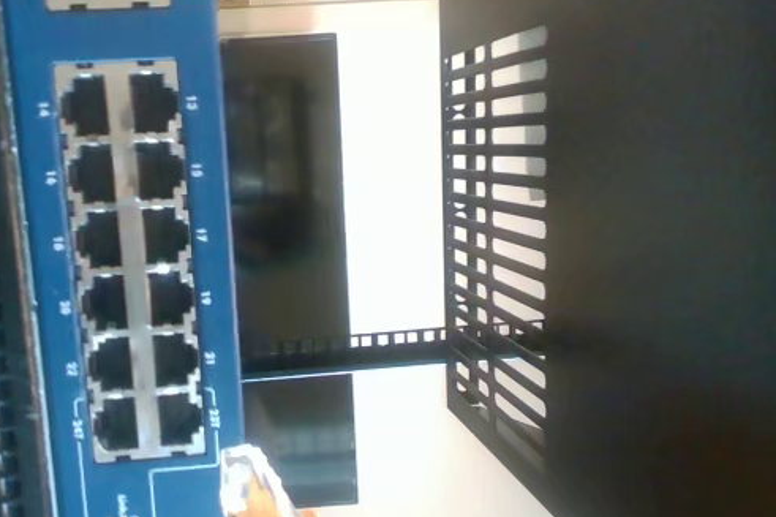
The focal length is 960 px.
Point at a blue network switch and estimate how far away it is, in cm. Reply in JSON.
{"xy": [120, 168], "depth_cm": 20.7}
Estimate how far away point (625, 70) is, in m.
0.350
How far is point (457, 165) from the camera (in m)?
0.596
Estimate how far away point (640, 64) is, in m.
0.337
